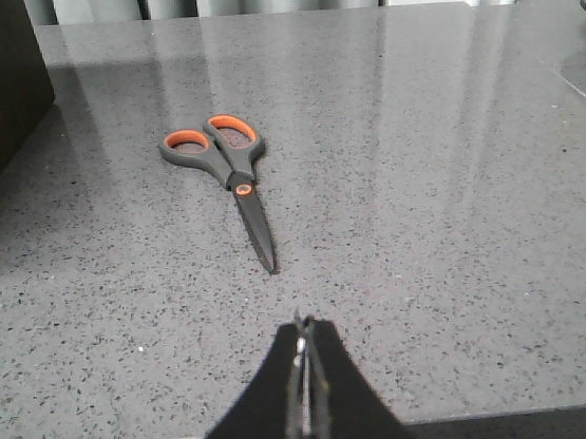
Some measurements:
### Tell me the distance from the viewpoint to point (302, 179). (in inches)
15.1 inches

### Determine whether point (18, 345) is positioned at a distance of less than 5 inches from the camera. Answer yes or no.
no

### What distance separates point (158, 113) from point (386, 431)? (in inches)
17.8 inches

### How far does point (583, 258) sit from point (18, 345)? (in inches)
12.4 inches

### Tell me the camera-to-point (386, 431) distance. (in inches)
2.8 inches

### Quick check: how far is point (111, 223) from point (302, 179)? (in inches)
5.4 inches

